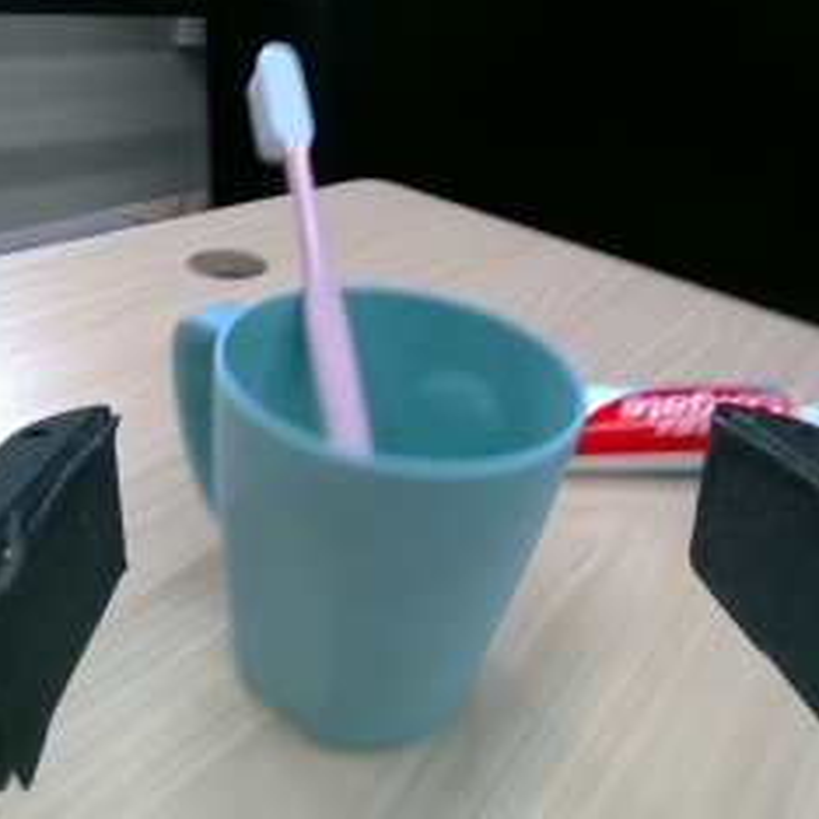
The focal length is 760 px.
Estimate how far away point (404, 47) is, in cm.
126.7
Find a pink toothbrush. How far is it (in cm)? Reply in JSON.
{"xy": [313, 225], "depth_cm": 20.4}
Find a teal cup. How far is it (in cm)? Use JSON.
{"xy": [383, 505], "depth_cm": 14.7}
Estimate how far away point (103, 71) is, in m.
1.466
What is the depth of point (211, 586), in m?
0.246
